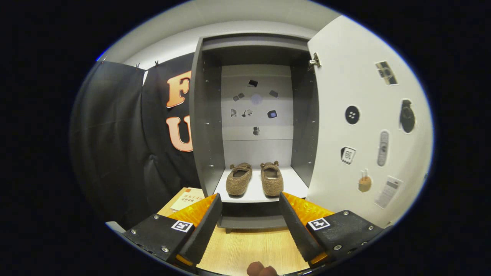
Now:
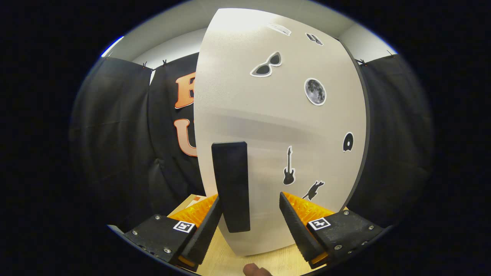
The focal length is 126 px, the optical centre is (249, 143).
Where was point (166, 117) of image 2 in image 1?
[158, 115]
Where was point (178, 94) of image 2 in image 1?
[169, 93]
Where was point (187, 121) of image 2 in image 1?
[178, 119]
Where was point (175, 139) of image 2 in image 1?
[167, 136]
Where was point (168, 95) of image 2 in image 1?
[160, 95]
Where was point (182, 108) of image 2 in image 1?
[173, 107]
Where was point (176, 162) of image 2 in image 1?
[169, 157]
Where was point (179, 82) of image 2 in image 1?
[170, 83]
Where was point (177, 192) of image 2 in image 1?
[171, 186]
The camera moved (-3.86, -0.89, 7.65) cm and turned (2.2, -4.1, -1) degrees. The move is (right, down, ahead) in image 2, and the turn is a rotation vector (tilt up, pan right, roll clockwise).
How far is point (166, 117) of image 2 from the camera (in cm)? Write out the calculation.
Match in image 1: (158, 115)
Lens distortion: too large to triangulate
Estimated depth ≈ 77.5 cm
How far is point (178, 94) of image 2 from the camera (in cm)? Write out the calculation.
Match in image 1: (169, 93)
Lens distortion: too large to triangulate
Estimated depth ≈ 74.8 cm
